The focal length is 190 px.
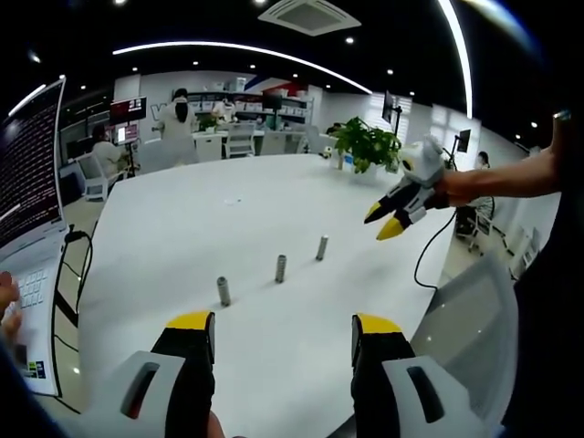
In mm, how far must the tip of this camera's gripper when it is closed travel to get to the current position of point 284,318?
177

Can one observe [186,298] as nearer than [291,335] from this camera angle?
No

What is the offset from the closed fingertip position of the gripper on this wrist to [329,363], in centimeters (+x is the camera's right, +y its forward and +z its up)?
(5.4, 9.5, -12.7)

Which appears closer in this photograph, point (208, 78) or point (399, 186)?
point (399, 186)

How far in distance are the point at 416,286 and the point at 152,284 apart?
0.535 meters

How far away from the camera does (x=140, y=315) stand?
22.2 cm

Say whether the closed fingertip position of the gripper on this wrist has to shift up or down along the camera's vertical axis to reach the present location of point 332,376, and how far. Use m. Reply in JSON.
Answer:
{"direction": "down", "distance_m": 0.138}

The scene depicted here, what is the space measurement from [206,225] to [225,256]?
13.8cm

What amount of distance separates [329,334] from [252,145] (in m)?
3.284

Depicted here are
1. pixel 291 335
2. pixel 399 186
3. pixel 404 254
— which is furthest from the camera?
pixel 404 254

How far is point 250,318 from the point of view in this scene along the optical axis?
0.265m

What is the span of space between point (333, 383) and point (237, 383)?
0.400ft

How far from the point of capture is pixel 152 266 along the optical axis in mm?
317

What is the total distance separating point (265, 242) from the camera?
1.424 ft

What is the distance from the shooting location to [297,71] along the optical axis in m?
4.969

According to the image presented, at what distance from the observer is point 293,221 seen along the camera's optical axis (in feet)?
1.736

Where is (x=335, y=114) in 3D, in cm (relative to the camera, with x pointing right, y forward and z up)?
(175.9, 607.1, 415.0)

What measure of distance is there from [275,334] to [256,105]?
598.8cm

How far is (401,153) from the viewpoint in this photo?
10.77 inches

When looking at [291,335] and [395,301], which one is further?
[395,301]

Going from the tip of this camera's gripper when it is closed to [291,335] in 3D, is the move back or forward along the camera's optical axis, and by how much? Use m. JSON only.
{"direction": "forward", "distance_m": 0.133}

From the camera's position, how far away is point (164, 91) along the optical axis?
3675 millimetres

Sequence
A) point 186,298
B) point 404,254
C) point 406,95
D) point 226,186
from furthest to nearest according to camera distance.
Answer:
point 406,95 > point 226,186 > point 404,254 > point 186,298

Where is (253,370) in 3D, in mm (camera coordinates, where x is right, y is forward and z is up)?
(-44, 196, -183)

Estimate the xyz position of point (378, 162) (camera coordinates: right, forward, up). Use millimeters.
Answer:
(446, 837, 318)

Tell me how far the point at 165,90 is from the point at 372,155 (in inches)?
238.19

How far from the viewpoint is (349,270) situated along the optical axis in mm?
379
